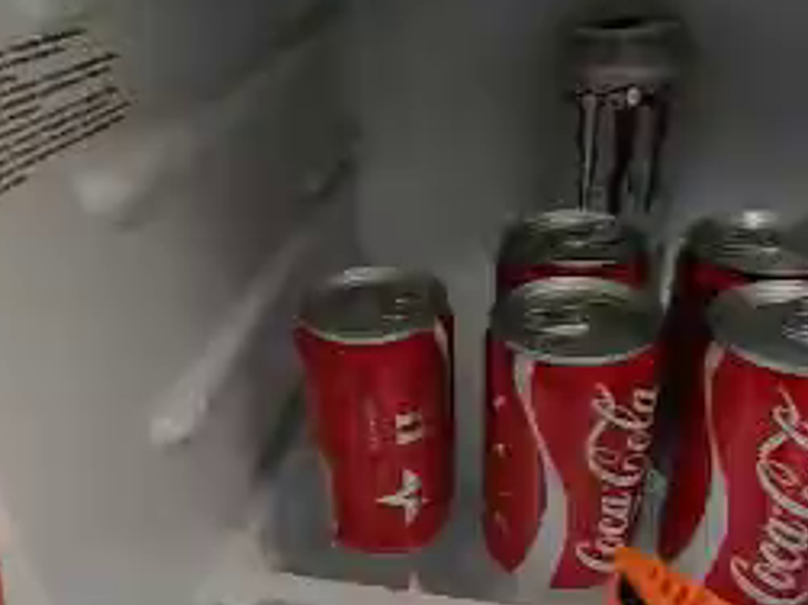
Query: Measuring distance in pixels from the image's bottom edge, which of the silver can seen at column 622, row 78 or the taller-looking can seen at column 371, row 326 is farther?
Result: the silver can
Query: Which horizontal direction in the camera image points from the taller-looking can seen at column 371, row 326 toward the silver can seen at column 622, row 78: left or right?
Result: right
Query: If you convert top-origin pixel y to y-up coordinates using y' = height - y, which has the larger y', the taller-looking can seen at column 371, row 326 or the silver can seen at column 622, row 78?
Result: the silver can
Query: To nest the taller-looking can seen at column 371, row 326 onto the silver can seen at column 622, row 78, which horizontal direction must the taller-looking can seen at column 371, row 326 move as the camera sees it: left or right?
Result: right
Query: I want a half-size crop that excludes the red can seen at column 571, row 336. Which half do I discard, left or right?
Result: right
